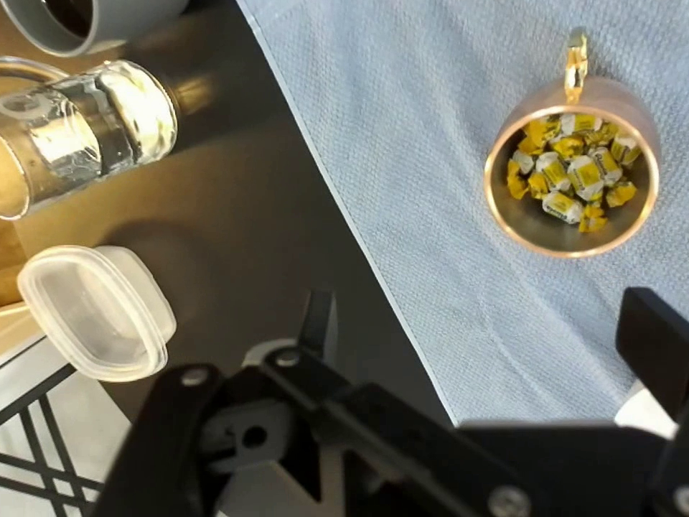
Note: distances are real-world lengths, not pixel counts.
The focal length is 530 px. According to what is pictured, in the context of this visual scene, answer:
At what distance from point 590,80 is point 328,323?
0.261 m

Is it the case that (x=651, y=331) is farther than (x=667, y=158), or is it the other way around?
(x=667, y=158)

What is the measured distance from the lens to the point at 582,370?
42.8 centimetres

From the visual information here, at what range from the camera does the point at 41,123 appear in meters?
0.427

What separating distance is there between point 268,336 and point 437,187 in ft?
0.884

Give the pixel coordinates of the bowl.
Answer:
(646,413)

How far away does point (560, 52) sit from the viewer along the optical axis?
1.070 feet

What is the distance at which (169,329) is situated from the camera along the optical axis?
0.640m

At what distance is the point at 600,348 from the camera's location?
1.349 ft

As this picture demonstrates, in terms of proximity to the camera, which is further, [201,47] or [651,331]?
[201,47]

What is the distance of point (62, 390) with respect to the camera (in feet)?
4.872

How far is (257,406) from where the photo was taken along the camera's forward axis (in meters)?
0.113

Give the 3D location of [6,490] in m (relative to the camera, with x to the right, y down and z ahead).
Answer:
(-0.774, 0.535, 1.273)

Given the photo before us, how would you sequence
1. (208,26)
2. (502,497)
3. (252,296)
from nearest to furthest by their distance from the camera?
1. (502,497)
2. (208,26)
3. (252,296)

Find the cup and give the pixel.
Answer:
(569, 243)

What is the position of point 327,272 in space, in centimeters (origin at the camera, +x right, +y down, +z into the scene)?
(-1.5, 1.3, 49.9)

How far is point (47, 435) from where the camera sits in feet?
4.496

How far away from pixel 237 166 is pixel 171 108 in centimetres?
7.7

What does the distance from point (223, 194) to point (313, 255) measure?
104 millimetres
